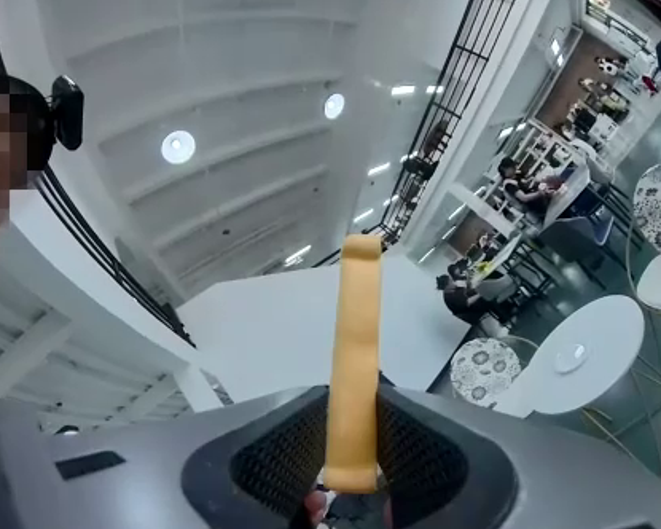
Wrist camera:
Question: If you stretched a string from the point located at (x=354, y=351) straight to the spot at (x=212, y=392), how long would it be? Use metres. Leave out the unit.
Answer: 2.72

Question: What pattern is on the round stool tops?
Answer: Dark floral-like blotches on white

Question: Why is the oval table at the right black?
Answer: The oval table at the right is actually white, not black.

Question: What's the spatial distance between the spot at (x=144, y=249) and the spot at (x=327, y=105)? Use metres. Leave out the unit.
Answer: 4.45

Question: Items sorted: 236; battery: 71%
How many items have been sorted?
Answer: 236 items have been sorted.

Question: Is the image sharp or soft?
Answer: The image is somewhat soft, with fine details in the background blurred.

